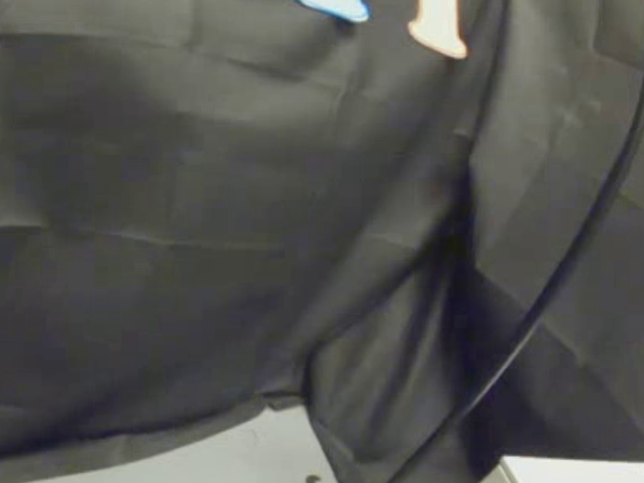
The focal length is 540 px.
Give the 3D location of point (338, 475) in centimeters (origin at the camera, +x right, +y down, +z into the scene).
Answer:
(8.7, 74.8, 143.2)

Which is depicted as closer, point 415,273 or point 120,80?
point 120,80

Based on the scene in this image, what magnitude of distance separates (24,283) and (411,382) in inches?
45.16

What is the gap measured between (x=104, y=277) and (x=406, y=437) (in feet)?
3.35

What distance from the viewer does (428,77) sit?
130.6 cm

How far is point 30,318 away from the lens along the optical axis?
0.99 metres

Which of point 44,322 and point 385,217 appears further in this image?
point 385,217

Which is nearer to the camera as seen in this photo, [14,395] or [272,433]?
[14,395]

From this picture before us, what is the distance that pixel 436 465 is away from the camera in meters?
1.33

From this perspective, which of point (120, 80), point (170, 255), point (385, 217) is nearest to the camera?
point (120, 80)

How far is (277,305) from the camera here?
136.0 centimetres

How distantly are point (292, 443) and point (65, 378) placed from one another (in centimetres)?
73.7

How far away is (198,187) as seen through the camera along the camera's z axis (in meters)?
1.10

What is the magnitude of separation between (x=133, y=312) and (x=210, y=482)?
1.874 ft

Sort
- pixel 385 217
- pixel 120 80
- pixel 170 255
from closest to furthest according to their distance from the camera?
pixel 120 80
pixel 170 255
pixel 385 217

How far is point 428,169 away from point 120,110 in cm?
81.8

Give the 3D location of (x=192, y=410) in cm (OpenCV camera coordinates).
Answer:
(-35.1, 53.1, 137.3)

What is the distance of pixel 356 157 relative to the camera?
128.9cm

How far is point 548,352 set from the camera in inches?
48.14

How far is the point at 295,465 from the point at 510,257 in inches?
35.84

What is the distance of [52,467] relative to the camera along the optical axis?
3.563ft

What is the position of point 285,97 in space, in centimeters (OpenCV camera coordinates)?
(-5.1, -35.0, 112.2)

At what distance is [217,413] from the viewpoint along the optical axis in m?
1.44
